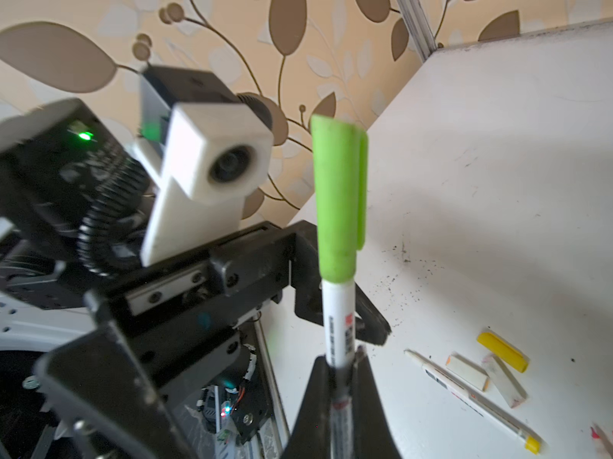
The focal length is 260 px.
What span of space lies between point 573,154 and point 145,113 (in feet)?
1.34

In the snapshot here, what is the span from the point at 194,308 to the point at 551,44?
0.60 metres

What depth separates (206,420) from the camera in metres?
0.47

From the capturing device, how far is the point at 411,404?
26.2 centimetres

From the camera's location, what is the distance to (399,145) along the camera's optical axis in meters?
0.51

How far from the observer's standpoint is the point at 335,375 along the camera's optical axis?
0.08m

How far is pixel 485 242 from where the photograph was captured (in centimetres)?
28.6

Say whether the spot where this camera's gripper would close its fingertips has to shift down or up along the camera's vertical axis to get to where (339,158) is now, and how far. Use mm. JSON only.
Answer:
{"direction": "up", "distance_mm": 64}

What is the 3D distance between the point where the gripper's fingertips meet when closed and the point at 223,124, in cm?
9.4

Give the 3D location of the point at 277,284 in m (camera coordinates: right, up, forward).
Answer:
(-0.018, -0.036, 0.186)

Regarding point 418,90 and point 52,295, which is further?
point 418,90

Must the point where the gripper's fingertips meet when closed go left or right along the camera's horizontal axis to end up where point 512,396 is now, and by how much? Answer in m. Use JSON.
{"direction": "right", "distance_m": 0.163}

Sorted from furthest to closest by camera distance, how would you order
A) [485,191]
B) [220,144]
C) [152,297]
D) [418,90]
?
[418,90], [485,191], [152,297], [220,144]

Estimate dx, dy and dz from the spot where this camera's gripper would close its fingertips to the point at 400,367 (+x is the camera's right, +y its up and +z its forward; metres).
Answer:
(0.098, -0.101, 0.193)

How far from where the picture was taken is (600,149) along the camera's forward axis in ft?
0.80

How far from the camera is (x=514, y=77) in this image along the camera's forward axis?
0.38 meters

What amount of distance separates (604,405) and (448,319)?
0.13 m

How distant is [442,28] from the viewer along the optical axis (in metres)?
0.58

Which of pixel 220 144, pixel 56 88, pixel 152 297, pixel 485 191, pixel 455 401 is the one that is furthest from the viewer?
pixel 56 88

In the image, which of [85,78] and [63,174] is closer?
[63,174]

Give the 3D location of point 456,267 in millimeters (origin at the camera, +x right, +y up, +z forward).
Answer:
(187, -44, 297)

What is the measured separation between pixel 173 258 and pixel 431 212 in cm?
34.0

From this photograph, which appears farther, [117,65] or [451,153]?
[117,65]

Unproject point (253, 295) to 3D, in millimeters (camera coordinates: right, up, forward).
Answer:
(-33, -40, 174)

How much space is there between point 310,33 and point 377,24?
0.584 feet

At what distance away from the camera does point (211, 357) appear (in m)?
0.16

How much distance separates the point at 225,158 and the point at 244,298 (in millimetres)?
93
